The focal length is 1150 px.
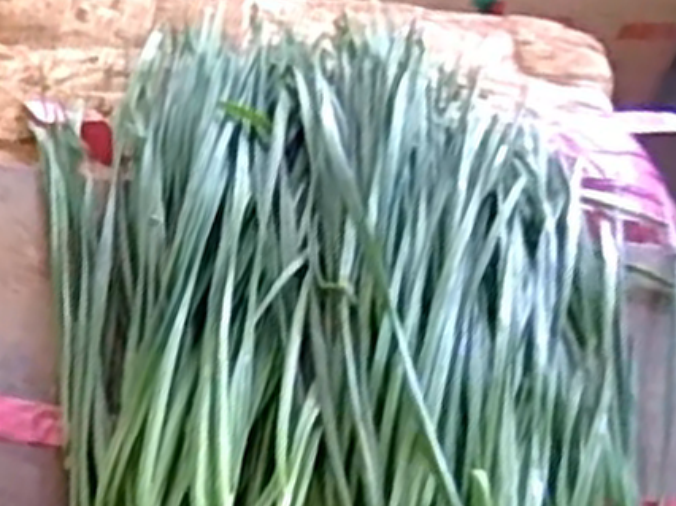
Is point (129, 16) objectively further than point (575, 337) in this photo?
Yes

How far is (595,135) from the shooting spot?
0.73m

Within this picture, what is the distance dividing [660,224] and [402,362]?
9.45 inches

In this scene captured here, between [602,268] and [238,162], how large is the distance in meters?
0.19

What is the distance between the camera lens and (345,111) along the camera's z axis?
61.7 centimetres

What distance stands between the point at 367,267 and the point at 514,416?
93mm

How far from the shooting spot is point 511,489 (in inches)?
17.28

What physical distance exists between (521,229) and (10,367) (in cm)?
25.2

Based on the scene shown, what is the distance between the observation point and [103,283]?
1.770 ft

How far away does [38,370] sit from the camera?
1.689 ft

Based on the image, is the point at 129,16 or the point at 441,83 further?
the point at 129,16

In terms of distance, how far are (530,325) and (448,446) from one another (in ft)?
0.31

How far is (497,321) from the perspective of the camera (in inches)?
19.97

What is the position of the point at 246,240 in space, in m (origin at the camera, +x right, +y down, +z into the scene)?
(-0.043, -0.006, 0.539)

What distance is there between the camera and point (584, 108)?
76.2 cm

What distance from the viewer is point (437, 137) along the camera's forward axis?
0.60 m

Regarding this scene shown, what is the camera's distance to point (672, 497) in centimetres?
52.3

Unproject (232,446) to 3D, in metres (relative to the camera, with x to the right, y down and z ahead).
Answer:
(-0.041, 0.076, 0.443)

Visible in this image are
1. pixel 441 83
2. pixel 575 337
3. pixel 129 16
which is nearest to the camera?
pixel 575 337

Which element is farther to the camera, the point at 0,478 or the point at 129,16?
the point at 129,16

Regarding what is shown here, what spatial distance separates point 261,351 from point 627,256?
0.22m

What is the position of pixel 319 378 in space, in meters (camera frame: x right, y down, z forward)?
(-0.008, 0.052, 0.477)

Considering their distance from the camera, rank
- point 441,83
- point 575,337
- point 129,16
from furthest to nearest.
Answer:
point 129,16 → point 441,83 → point 575,337
